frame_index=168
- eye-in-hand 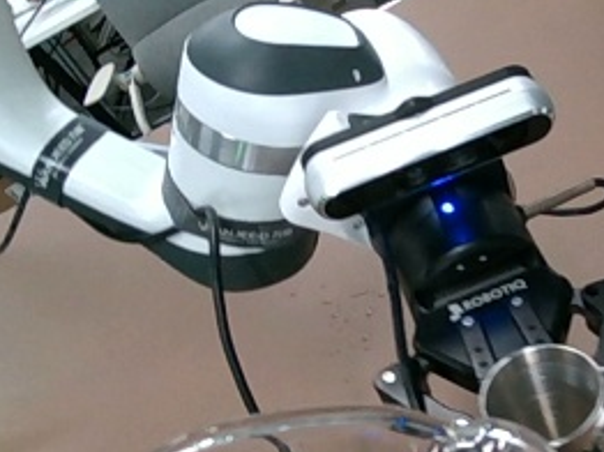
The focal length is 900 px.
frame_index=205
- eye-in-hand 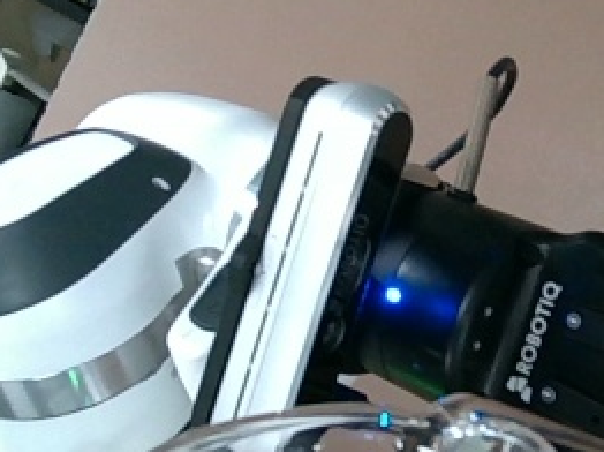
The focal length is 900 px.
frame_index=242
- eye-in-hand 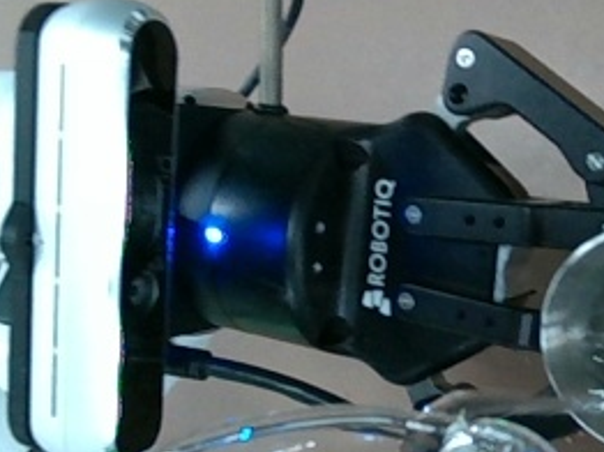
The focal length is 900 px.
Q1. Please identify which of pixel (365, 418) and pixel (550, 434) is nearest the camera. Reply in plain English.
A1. Should be pixel (365, 418).

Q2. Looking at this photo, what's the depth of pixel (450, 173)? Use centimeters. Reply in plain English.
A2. It's 24.2 centimeters away.

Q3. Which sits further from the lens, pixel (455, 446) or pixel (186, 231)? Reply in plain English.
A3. Probably pixel (186, 231).

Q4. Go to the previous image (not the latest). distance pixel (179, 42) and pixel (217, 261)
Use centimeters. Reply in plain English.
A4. Around 75.6 centimeters, point to point.

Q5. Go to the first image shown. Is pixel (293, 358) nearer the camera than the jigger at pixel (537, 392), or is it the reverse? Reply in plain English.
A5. The jigger at pixel (537, 392) is nearer the lens.

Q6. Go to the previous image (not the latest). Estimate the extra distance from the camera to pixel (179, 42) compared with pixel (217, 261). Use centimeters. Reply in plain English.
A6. Estimated 71.7 centimeters.

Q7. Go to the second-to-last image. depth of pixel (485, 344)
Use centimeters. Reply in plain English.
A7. Maybe 27.2 centimeters.

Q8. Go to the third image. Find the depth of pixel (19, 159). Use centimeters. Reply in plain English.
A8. Pixel (19, 159) sits about 25.0 centimeters away.

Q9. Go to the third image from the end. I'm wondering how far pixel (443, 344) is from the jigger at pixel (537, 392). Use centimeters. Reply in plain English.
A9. Just about 5.3 centimeters.

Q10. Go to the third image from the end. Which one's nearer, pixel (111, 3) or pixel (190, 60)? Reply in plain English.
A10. That would be pixel (190, 60).

